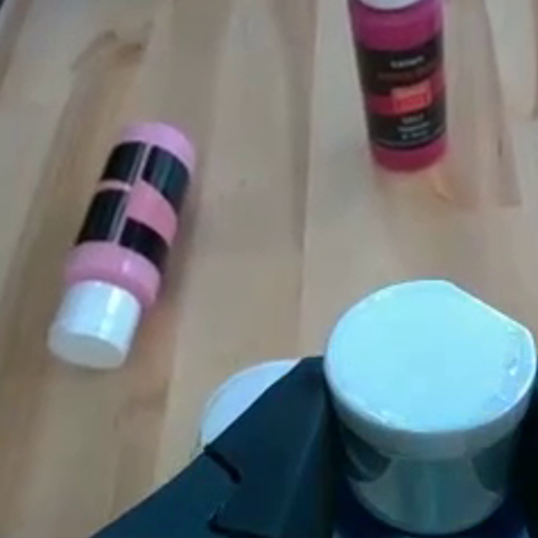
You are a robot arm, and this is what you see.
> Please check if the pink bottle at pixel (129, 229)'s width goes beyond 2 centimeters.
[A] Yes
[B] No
[A] Yes
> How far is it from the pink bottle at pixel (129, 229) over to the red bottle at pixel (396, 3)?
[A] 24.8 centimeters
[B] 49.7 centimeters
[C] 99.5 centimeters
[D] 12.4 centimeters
[D] 12.4 centimeters
